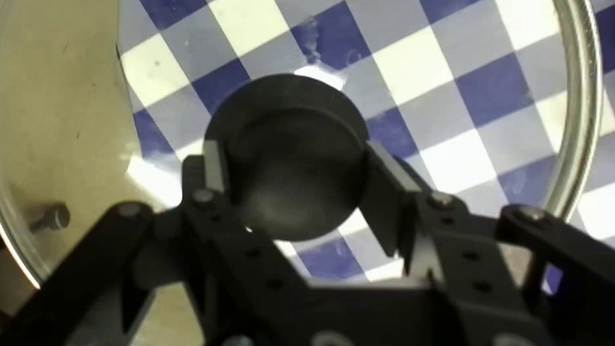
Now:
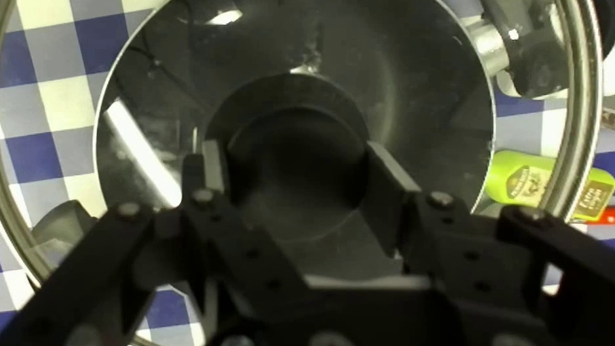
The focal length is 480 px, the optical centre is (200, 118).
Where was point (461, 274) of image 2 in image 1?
on the gripper
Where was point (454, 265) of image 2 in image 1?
on the gripper
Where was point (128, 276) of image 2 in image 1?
on the gripper
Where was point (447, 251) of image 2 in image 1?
on the gripper
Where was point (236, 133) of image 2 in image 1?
moved
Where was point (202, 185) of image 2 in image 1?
on the gripper
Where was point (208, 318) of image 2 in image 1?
on the gripper
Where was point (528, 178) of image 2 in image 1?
out of view
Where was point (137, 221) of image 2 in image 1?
on the gripper
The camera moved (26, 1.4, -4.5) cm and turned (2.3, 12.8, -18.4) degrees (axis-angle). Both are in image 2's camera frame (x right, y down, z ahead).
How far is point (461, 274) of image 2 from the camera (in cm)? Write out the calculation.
Same point in image 1: it moves with the camera, so can't triangulate
Depth by eye ≈ 9.2 cm
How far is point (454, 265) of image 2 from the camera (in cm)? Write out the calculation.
Same point in image 1: it moves with the camera, so can't triangulate
Depth by eye ≈ 9.4 cm
